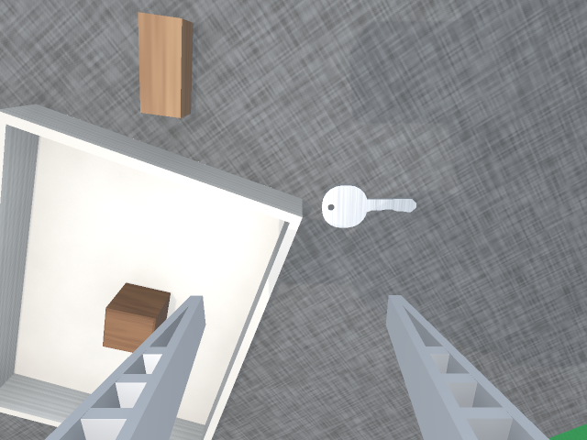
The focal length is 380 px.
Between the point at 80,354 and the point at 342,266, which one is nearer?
the point at 342,266

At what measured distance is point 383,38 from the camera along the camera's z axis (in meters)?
0.20

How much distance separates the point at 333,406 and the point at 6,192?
264mm

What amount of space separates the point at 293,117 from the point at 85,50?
0.12 metres

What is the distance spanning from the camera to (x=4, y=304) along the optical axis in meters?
0.24

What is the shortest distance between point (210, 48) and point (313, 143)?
0.07m

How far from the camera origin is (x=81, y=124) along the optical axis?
208 mm

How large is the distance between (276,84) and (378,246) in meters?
0.12

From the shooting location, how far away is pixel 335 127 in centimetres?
21.4

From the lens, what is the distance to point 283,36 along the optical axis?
196mm

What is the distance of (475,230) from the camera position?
0.24 meters

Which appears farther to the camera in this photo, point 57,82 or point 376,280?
point 376,280

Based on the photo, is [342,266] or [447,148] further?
[342,266]

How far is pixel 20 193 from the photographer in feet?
0.71

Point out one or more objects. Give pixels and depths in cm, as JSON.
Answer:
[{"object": "key", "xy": [357, 205], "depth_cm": 22.8}, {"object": "tray", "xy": [114, 241], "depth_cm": 24.0}, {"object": "block", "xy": [134, 316], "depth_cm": 22.6}]

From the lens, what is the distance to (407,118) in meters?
0.21

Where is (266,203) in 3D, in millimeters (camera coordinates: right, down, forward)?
(-14, -9, 201)

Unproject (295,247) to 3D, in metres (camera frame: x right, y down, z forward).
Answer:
(0.001, 0.018, 0.243)
